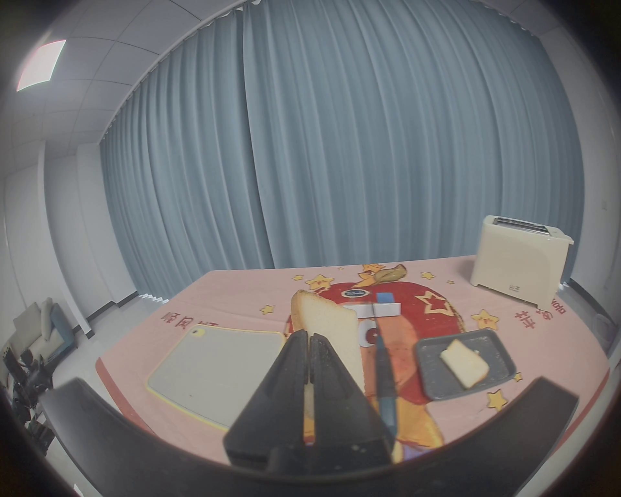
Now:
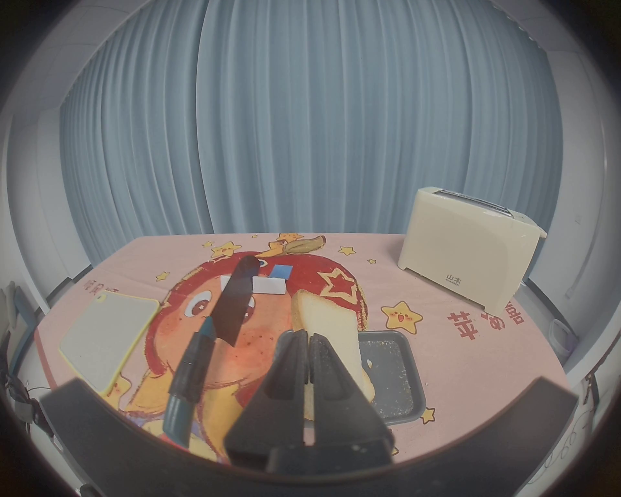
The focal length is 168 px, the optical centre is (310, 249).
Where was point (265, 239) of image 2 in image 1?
[352, 271]
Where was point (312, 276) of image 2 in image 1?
[412, 299]
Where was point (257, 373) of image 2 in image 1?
[408, 374]
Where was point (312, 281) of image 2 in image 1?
[415, 303]
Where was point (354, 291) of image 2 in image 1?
[447, 306]
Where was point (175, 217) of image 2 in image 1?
[232, 251]
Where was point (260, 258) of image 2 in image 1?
[359, 288]
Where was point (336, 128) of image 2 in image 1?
[385, 163]
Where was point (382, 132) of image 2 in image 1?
[425, 161]
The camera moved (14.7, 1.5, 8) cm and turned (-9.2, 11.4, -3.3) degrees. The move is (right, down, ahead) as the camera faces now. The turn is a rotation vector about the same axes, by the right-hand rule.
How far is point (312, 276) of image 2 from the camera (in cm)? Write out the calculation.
Match in image 1: (412, 299)
Lens distortion: too large to triangulate
Estimated depth ≈ 30.9 cm
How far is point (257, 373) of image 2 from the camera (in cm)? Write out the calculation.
Match in image 1: (408, 374)
Lens distortion: too large to triangulate
Estimated depth ≈ 15.6 cm
